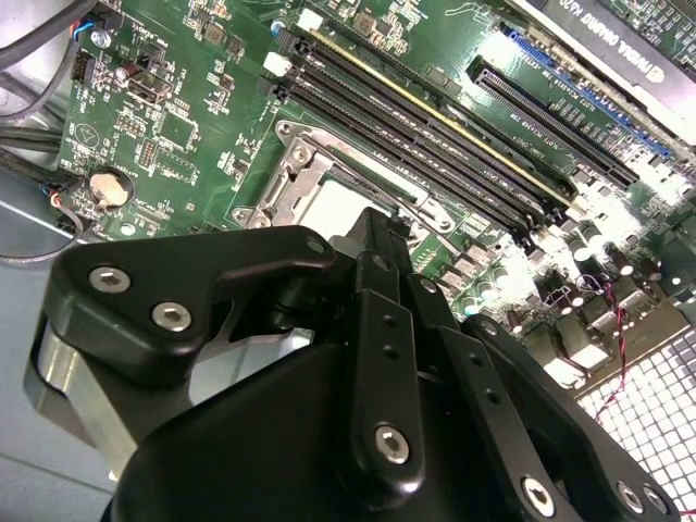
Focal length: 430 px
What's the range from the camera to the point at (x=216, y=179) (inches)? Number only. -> 8.8
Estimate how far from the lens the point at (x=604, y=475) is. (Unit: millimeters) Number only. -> 79
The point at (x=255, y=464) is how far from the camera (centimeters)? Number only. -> 5.9
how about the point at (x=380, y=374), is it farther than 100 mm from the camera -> no
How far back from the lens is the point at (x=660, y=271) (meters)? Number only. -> 0.227
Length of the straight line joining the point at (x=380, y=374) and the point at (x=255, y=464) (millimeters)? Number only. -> 26
